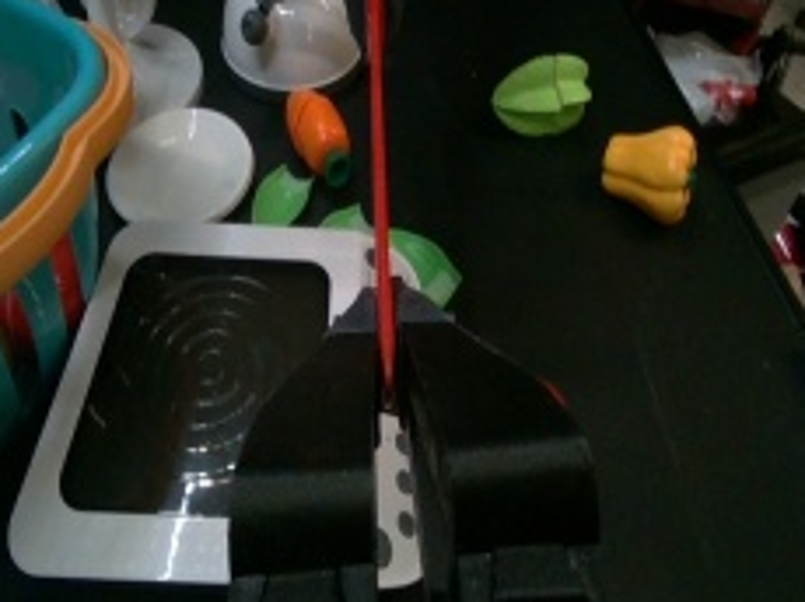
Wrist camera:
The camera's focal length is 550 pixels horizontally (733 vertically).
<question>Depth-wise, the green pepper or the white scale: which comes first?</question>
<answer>white scale</answer>
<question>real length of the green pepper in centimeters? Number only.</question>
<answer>7.4</answer>
